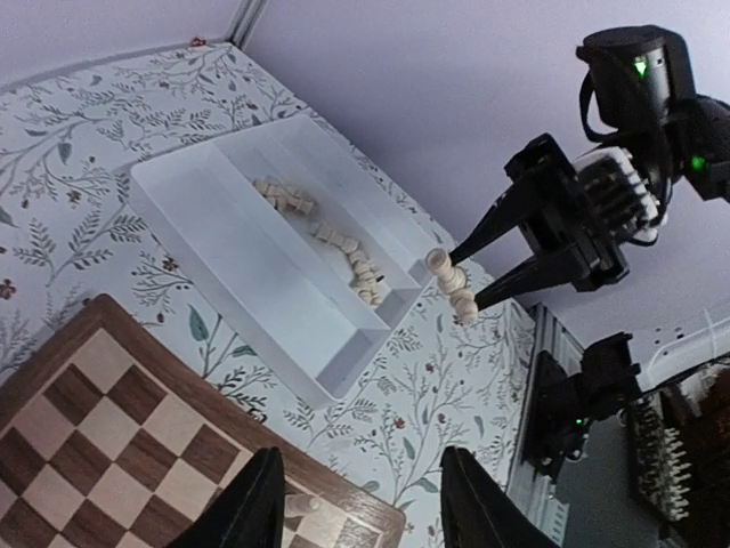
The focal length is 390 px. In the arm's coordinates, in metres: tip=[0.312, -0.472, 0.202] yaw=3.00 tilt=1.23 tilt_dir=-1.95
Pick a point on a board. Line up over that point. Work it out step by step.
Board: pixel (120, 444)
Spot straight below the gripper: (205, 503)
Offset right in the image ≈ -0.063 m
Offset up in the image ≈ 0.020 m
Image right, in the arm's axes = (cos(yaw), sin(yaw)) = (cos(3.00), sin(3.00)) = (-0.990, 0.141)
Image up, in the arm's axes = (-sin(yaw), cos(yaw)) = (-0.141, -0.990)
Move = offset right × image right + offset up × image up = -0.063 × (-0.990, 0.141) + 0.020 × (-0.141, -0.990) = (0.060, -0.029) m
Goal = tip + move = (0.312, -0.472) + (0.060, -0.029) = (0.372, -0.501) m
Length of the move = √(0.060² + (-0.029)²) = 0.067 m
Already lined up (within 0.02 m)? 0.067 ≥ 0.02, so no
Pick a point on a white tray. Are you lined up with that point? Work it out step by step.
White tray: pixel (277, 284)
Spot straight below the gripper: (205, 503)
Offset right in the image ≈ 0.029 m
Offset up in the image ≈ 0.198 m
Image right, in the arm's axes = (cos(yaw), sin(yaw)) = (cos(3.00), sin(3.00)) = (-0.990, 0.141)
Image up, in the arm's axes = (-sin(yaw), cos(yaw)) = (-0.141, -0.990)
Move = offset right × image right + offset up × image up = 0.029 × (-0.990, 0.141) + 0.198 × (-0.141, -0.990) = (-0.057, -0.192) m
Goal = tip + move = (0.312, -0.472) + (-0.057, -0.192) = (0.255, -0.664) m
Length of the move = √((-0.057)² + (-0.192)²) = 0.200 m
Lined up (within 0.02 m)? 0.200 ≥ 0.02, so no
